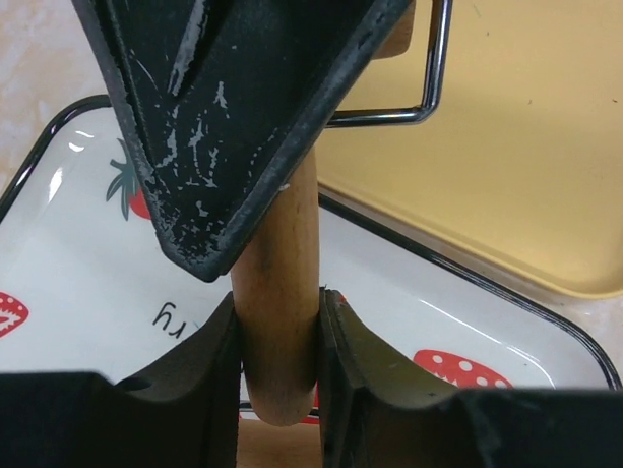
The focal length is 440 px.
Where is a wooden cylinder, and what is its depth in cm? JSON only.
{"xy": [274, 270], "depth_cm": 10.6}
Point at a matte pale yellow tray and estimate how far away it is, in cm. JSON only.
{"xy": [544, 173], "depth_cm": 23.6}
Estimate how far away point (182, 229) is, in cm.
8.6
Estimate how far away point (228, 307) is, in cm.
12.6
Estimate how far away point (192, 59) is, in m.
0.07
